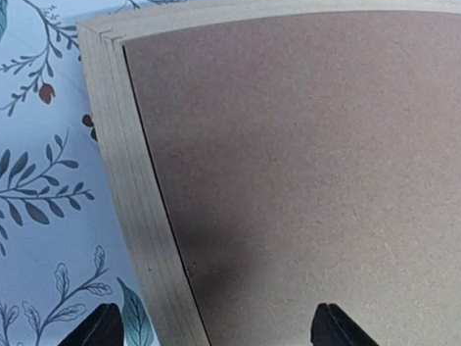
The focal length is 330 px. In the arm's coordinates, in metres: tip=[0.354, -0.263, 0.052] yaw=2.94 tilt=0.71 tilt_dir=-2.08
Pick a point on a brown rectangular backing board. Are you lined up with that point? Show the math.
Brown rectangular backing board: at (341, 155)
Where the gripper would land if lowered vertically: (194, 296)
Offset right in the image: about 0.074 m
Offset up in the image: about 0.064 m
Image right, in the arm's axes = (cos(yaw), sin(yaw)) = (cos(2.94), sin(2.94)) = (-0.980, 0.200)
Image up, in the arm's axes = (-sin(yaw), cos(yaw)) = (-0.200, -0.980)
Move = offset right * image right + offset up * image up = 0.074 * (-0.980, 0.200) + 0.064 * (-0.200, -0.980) = (-0.085, -0.048) m
Target = tip + move = (0.354, -0.263) + (-0.085, -0.048) = (0.269, -0.311) m
Length of the move = sqrt((-0.085)^2 + (-0.048)^2) = 0.098 m
Lined up (within 0.02 m)? 0.098 >= 0.02, so no
